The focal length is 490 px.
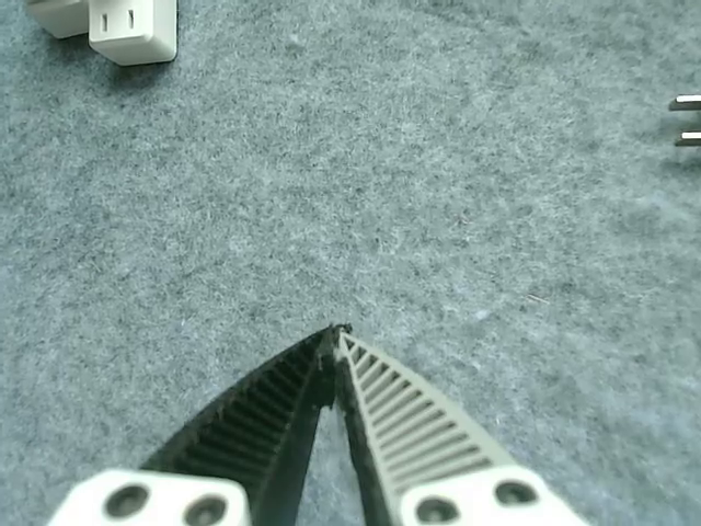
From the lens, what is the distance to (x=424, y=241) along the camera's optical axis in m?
0.170

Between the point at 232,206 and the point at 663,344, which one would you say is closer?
the point at 663,344

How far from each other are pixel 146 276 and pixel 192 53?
0.095 metres

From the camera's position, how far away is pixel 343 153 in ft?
0.601

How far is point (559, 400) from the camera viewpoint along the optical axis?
15.1 cm

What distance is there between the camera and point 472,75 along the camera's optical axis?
7.02 inches

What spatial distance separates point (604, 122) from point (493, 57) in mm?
44

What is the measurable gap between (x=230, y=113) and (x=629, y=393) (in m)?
0.171

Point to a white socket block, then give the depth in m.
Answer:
[133,26], 0.192 m

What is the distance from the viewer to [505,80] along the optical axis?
175 millimetres

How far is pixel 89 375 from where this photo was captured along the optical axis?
0.188 meters

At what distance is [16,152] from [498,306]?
212 mm

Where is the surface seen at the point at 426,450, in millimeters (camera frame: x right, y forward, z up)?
(13, 86, -33)

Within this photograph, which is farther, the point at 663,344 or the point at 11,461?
the point at 11,461

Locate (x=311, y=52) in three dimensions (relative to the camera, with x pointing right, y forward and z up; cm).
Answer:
(-1.5, 19.5, 8.3)

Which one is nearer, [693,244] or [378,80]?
[693,244]

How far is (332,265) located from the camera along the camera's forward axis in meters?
0.175

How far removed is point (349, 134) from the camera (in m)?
0.184
